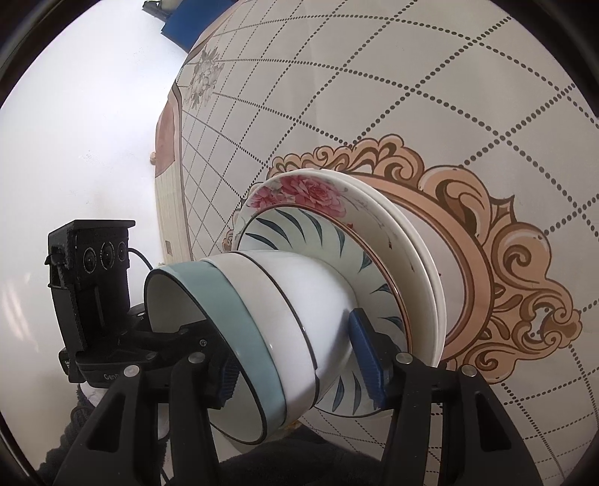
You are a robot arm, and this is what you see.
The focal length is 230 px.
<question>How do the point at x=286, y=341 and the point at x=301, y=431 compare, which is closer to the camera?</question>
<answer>point at x=286, y=341</answer>
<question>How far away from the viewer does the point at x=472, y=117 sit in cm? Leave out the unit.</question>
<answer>8.3</answer>
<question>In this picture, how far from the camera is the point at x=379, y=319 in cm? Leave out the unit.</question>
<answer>13.7</answer>
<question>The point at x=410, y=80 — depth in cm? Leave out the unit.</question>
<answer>10.1</answer>
